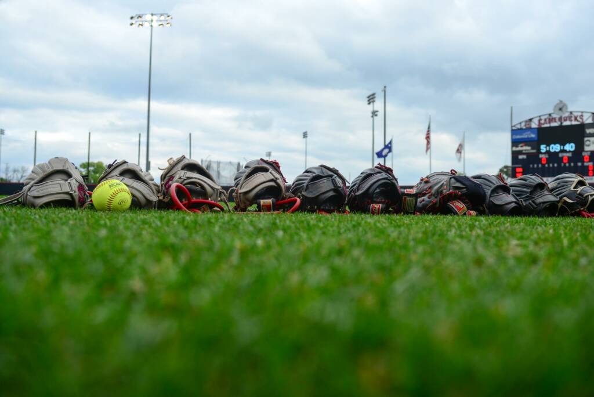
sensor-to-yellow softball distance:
146.4 centimeters
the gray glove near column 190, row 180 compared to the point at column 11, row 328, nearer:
the point at column 11, row 328
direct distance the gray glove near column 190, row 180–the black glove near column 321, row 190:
36.7 centimeters
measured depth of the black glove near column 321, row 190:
167.8 centimeters
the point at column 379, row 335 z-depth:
63.1 centimeters
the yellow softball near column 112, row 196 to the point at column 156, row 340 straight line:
91.2 centimeters
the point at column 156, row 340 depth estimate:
62.2 centimeters
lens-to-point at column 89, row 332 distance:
62.9 centimeters
